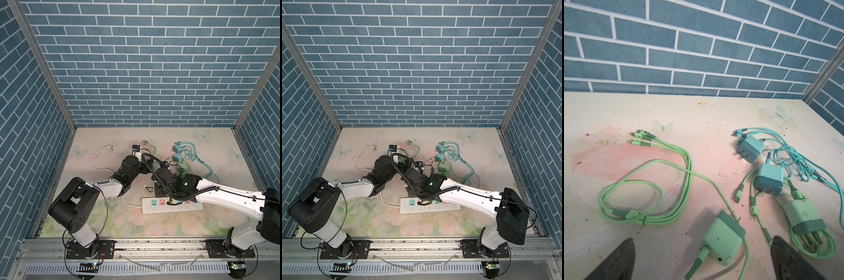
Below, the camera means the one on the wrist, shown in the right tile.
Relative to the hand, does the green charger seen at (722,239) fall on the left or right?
right
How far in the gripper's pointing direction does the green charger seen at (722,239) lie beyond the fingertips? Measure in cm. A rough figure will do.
~7 cm
